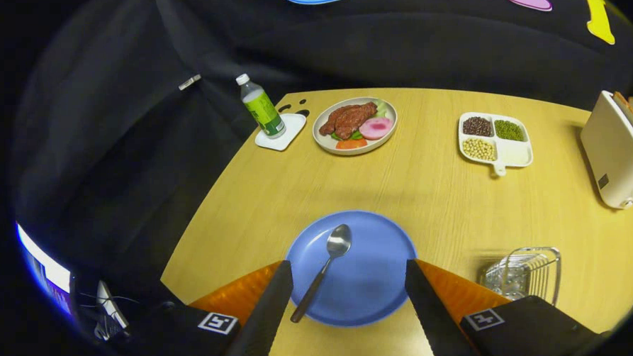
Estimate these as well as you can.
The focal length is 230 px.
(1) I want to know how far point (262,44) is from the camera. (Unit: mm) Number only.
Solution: 628
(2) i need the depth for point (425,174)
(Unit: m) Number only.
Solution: 0.380
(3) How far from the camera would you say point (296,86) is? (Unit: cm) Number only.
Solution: 74.9
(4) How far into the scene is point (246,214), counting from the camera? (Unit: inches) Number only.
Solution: 17.9
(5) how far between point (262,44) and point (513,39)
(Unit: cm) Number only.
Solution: 74.5
